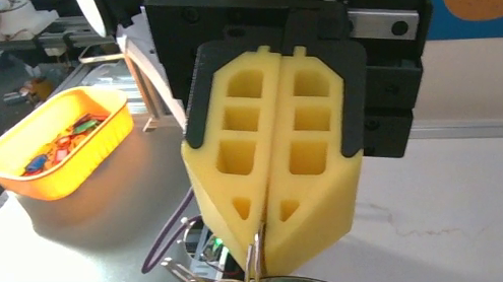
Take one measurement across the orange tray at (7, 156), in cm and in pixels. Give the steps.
Actual size ≈ 24.4 cm
Edge pixels: (10, 190), (111, 89)
Size in the image = sqrt((111 - 10)^2 + (190 - 89)^2) = 143 px
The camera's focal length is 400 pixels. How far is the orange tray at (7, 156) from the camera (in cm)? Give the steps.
Depth = focal length * actual size / size in the image = 400 * 24.4 / 143 = 68.3 cm
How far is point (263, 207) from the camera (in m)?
0.103
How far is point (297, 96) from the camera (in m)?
0.116
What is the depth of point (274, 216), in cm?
10.2
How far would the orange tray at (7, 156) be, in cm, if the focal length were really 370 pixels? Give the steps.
Depth = focal length * actual size / size in the image = 370 * 24.4 / 143 = 63.1 cm
